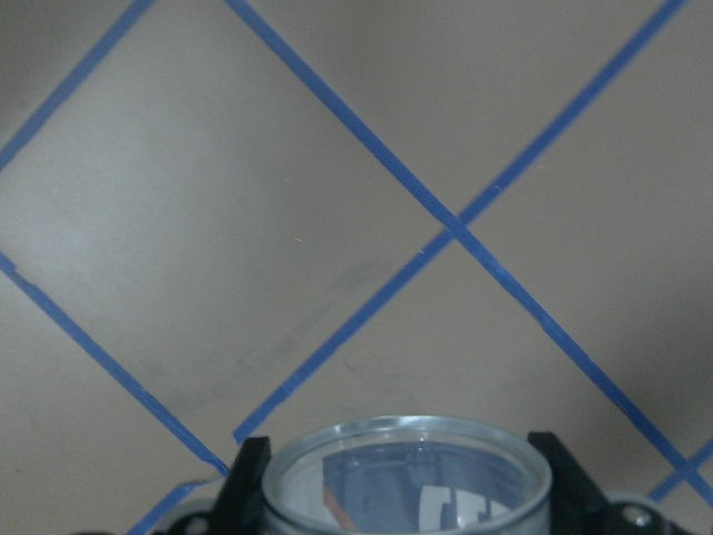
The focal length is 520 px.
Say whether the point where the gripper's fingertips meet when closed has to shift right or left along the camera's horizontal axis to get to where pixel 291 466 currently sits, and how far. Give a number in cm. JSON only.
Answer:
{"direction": "left", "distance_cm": 3.3}

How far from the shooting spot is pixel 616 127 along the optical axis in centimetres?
34.1

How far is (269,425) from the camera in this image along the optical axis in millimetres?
369

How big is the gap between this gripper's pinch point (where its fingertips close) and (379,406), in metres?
0.21

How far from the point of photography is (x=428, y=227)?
0.35 metres

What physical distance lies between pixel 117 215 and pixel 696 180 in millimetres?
391

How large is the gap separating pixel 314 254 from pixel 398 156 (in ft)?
0.28

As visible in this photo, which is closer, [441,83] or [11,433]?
[441,83]

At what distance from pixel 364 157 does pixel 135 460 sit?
27.1 cm

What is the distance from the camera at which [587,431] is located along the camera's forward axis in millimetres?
367

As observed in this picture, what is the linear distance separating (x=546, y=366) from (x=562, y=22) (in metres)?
0.23

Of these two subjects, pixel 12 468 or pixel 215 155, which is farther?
pixel 12 468

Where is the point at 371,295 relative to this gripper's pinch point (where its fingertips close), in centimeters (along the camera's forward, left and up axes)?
(19.6, 0.3, 4.0)

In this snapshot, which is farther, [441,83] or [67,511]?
[67,511]

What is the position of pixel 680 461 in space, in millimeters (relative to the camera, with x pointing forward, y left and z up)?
(368, -231, -138)

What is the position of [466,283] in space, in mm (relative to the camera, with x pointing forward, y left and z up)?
(355, -74, -10)

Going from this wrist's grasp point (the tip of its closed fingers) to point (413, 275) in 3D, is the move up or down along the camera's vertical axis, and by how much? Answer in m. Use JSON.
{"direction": "up", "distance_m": 0.053}

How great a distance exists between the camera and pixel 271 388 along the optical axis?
1.199ft

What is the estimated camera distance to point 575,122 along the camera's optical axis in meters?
0.34

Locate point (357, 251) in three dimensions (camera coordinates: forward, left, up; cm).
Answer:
(35.3, 0.1, 1.2)

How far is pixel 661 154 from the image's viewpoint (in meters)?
0.34

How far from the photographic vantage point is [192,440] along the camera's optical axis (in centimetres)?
37.1

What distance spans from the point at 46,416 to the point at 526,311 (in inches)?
13.73

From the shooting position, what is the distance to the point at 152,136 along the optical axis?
1.132ft

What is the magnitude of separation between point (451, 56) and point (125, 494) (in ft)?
1.26
